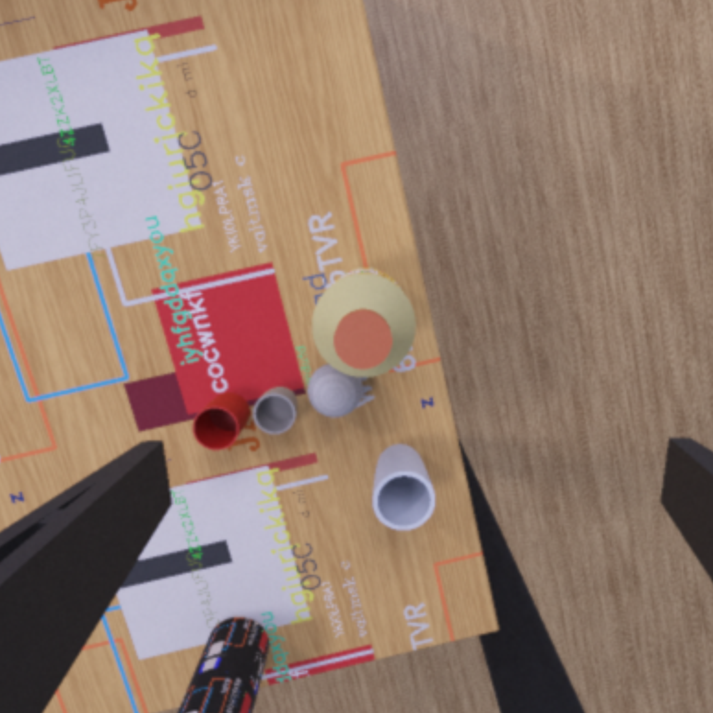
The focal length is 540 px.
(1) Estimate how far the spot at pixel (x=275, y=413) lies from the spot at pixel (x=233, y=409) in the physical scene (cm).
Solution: 4.0
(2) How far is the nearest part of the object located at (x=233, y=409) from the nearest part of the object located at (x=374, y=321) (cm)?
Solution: 9.5
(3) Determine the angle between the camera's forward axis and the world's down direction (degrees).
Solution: 11
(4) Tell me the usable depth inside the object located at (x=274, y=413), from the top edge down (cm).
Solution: 2.2
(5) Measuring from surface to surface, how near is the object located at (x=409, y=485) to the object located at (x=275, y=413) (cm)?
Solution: 7.6
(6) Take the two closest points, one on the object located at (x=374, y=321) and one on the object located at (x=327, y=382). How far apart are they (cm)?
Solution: 1.6
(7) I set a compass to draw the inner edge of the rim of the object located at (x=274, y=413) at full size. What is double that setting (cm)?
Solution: 2.9
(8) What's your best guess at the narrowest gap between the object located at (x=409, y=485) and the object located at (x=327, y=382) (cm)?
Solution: 4.7
